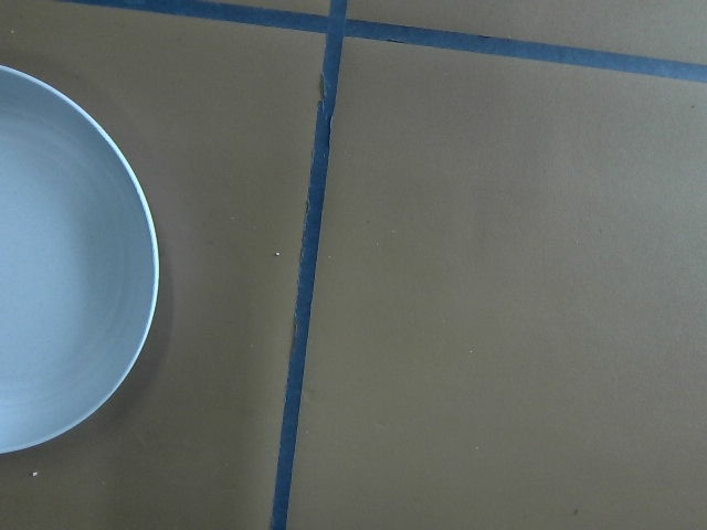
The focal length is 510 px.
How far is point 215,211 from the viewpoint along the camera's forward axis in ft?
1.032

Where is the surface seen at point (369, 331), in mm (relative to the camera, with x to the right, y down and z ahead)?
(9, 44, 325)

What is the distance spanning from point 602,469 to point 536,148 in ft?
0.706

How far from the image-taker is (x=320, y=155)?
312 millimetres

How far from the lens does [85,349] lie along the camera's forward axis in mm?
312

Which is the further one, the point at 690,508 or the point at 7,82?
the point at 690,508

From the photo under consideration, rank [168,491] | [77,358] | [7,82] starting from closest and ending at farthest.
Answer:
[7,82] < [77,358] < [168,491]

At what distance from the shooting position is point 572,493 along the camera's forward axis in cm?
33.9

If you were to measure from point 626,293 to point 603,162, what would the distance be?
0.084 meters

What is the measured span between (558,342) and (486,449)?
84mm

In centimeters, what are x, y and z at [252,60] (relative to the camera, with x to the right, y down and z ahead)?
(-6.1, -12.1, 30.5)

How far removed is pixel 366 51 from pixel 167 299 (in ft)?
0.640

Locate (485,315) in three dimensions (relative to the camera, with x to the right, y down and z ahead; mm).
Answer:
(83, 33, 325)

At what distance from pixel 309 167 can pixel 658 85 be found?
0.719 feet

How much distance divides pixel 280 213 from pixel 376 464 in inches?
6.85

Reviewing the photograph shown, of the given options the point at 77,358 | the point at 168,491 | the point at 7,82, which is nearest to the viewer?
the point at 7,82

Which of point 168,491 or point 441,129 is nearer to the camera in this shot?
point 441,129

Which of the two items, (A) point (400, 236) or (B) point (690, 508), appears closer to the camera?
(A) point (400, 236)

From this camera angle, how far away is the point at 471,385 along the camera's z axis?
12.97 inches

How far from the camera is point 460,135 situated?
31.2cm

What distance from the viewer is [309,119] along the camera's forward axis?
30.9cm

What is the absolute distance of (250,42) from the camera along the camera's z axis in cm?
30.4

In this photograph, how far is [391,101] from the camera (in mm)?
309
